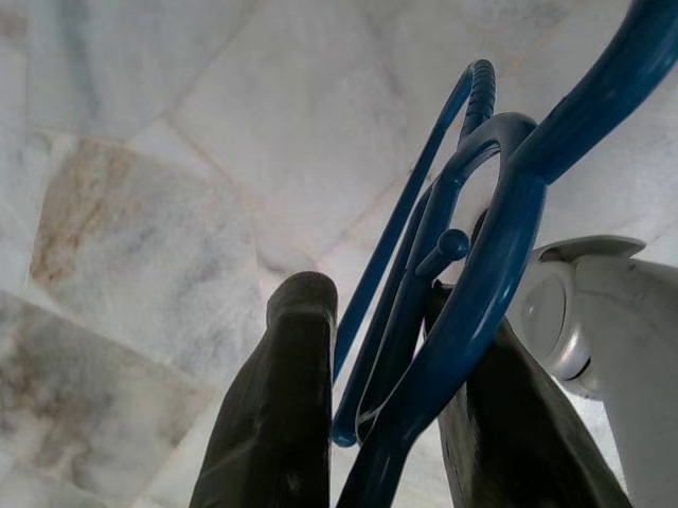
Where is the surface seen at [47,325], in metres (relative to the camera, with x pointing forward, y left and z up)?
(0.754, 0.522, -0.133)

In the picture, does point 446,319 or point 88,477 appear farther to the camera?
point 88,477

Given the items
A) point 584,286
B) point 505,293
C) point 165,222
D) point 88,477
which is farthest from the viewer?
point 88,477

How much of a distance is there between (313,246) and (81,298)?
16.60 inches

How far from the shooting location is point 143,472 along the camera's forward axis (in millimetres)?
786

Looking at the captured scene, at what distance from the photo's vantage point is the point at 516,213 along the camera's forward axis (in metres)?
0.060

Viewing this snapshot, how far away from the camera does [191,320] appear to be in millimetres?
715

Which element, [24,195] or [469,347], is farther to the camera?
[24,195]

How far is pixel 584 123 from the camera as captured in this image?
64mm

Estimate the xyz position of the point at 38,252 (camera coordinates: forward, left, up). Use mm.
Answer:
(730, 519, -4)

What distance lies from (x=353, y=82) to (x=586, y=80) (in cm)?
58.4

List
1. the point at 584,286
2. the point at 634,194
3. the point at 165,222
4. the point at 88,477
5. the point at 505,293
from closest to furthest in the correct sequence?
1. the point at 505,293
2. the point at 584,286
3. the point at 634,194
4. the point at 165,222
5. the point at 88,477

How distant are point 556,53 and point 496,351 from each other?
63.0 cm

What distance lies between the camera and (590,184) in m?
0.592

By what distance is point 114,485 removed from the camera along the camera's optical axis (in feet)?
2.628

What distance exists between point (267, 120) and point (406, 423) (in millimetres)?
625

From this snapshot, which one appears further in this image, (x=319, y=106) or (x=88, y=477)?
(x=88, y=477)

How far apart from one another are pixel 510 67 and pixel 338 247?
1.129ft

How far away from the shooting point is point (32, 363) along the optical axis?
2.536 feet

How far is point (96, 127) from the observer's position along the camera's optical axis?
0.676 meters

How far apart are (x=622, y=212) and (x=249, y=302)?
566mm

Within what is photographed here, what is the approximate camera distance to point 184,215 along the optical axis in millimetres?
682

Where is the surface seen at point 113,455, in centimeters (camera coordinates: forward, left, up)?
(78.8, 42.2, -38.1)
